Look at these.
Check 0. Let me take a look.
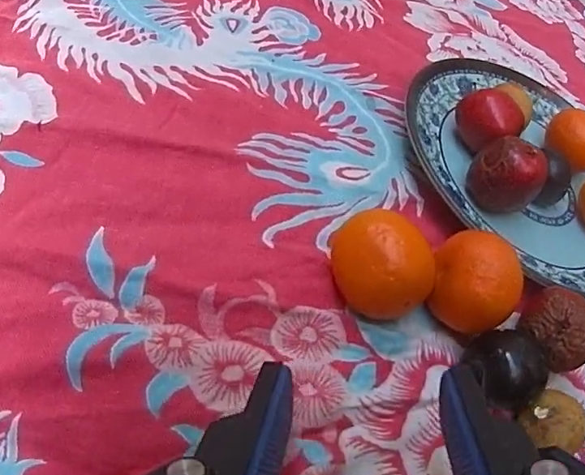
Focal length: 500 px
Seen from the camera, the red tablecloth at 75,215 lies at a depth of 15.3 cm.
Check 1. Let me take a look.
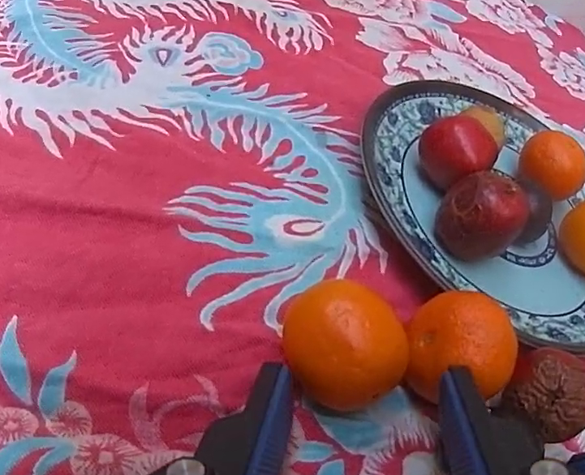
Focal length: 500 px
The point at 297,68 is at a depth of 22.5 cm.
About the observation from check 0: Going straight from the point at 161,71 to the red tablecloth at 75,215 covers 8.0 cm.
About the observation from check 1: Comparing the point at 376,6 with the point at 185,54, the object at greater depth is the point at 376,6.
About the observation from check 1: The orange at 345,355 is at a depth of 11.5 cm.
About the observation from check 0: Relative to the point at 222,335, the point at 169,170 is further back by 2.9 cm.
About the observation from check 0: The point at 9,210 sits 14.8 cm from the camera.
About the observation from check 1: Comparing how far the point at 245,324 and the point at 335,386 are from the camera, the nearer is the point at 335,386.
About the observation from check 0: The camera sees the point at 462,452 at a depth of 8.7 cm.
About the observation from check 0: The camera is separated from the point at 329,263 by 16.6 cm.
